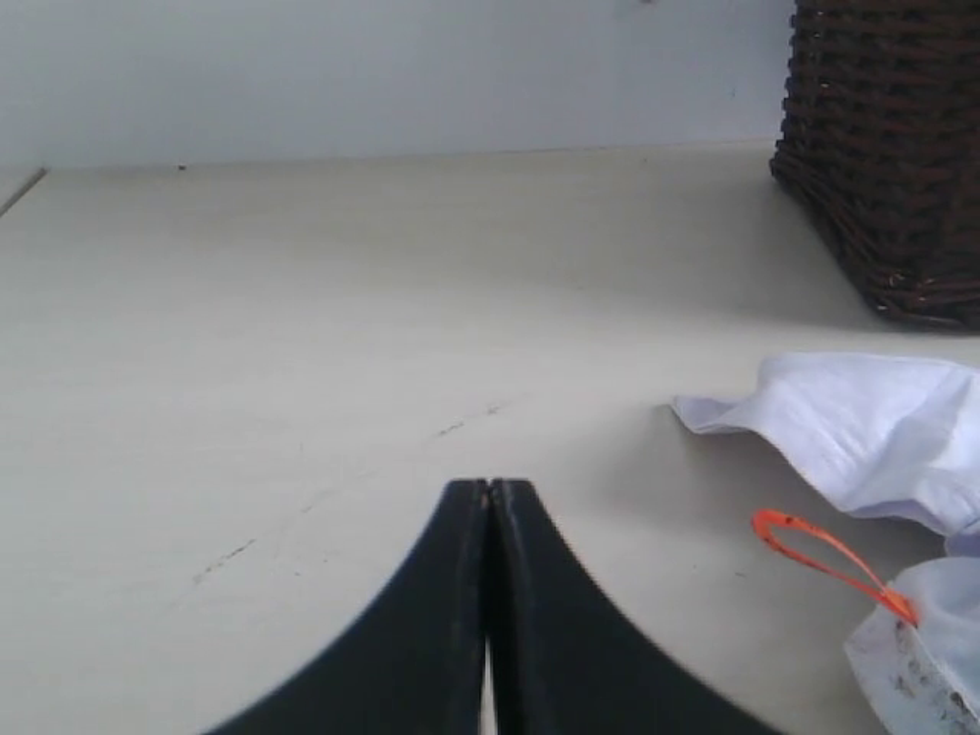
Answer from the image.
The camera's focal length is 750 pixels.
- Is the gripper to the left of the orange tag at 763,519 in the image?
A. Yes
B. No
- A. Yes
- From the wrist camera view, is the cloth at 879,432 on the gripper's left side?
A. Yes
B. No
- B. No
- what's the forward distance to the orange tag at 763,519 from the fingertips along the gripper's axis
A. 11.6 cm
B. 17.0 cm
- B. 17.0 cm
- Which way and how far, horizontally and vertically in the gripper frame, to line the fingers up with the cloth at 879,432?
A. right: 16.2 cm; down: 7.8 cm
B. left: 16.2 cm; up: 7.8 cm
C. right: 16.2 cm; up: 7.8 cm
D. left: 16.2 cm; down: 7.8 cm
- A. right: 16.2 cm; down: 7.8 cm
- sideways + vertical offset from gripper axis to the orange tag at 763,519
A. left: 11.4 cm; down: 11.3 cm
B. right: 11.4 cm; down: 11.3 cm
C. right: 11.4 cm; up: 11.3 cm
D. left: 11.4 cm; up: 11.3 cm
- B. right: 11.4 cm; down: 11.3 cm
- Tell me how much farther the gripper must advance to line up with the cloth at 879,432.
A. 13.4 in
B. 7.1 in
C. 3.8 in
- B. 7.1 in
